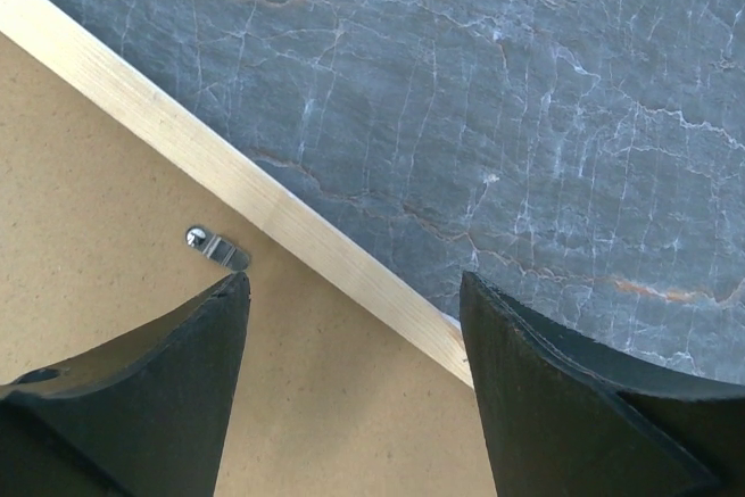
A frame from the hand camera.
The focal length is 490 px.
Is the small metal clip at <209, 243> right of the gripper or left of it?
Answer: Left
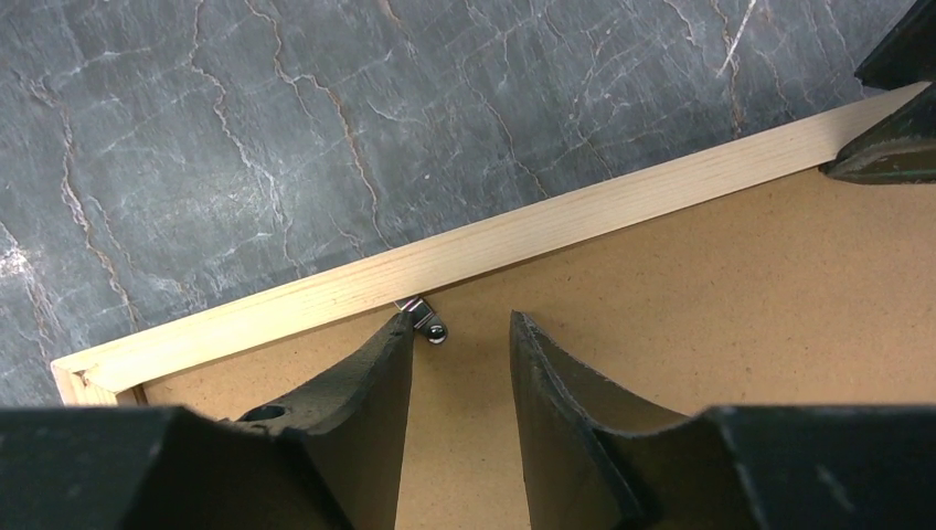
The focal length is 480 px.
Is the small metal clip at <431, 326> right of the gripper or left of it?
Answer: Left
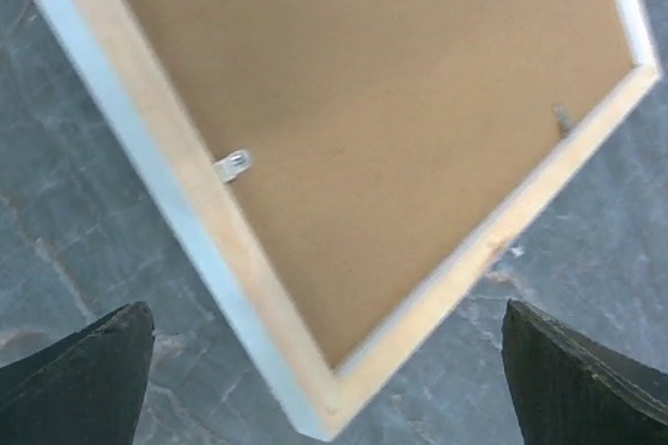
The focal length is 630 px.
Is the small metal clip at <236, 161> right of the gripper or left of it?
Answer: Left
